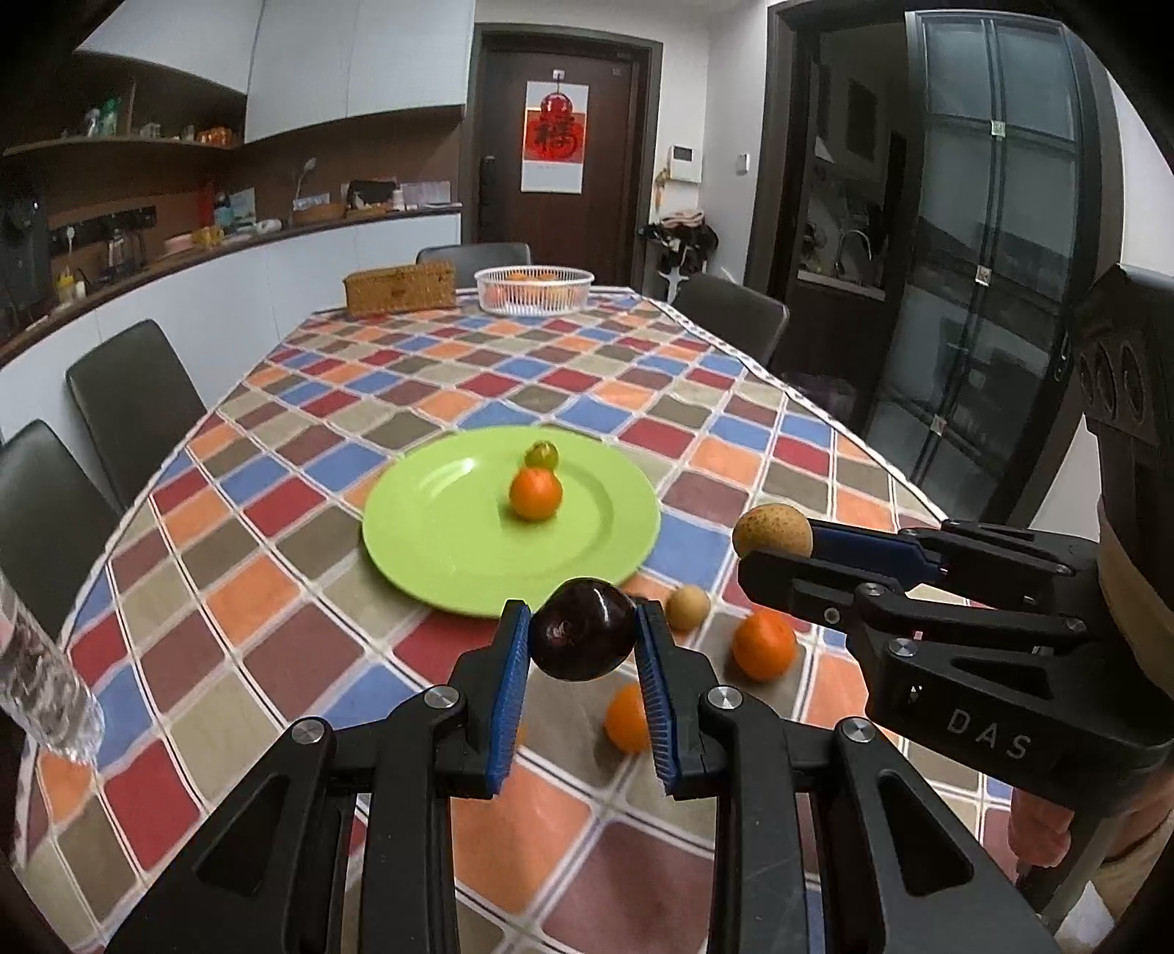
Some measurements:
With the green plate located at (441,528) as the goal, is the required motion of the small tan fruit located at (689,607) to the left or to the right in the image? left
If the robot picked up the dark purple plum, which horizontal direction would it need to carry it to reach the wicker box located at (399,288)? left
What camera-frame translation would place the small green-orange citrus located at (541,455) exactly where the white basket located at (534,288) is (left/right, up/down, forward/back)? Measure in millimeters. left 58, up 370, forward 430
The wicker box located at (399,288) doesn't move, so does the small green-orange citrus have to travel farther from the camera or closer to the camera to get to it? farther
